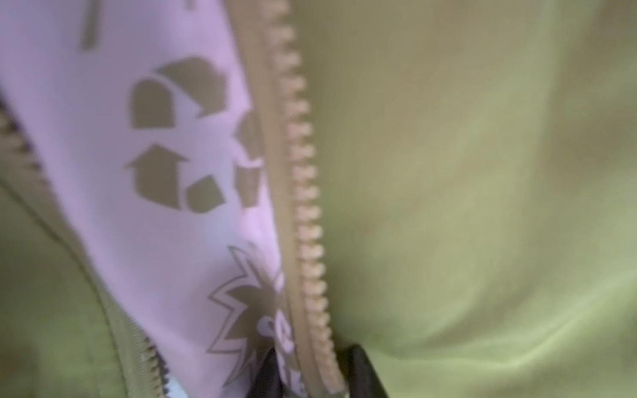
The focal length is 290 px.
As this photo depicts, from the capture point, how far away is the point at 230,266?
7.3 centimetres

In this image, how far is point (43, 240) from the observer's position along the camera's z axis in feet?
0.229

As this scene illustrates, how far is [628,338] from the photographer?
0.090 meters

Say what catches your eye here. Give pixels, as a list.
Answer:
- jacket [498,151]

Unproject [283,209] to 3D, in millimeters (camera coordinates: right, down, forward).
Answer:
(-8, 2, 64)

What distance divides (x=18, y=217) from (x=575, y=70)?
127 millimetres

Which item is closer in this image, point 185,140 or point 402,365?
point 185,140

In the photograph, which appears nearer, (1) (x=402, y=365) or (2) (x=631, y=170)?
(2) (x=631, y=170)

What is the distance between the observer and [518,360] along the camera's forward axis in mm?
97

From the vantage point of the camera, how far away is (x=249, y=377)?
8.5 centimetres

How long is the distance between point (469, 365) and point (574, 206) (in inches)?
2.32

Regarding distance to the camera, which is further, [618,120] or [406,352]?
[406,352]

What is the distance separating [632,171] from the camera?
67 mm

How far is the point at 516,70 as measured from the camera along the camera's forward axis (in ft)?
0.203

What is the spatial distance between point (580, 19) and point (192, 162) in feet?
0.280

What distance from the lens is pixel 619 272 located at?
7.9cm

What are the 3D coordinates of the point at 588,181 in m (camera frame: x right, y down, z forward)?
(0.065, -0.004, 0.069)

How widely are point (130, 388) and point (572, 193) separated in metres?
0.137
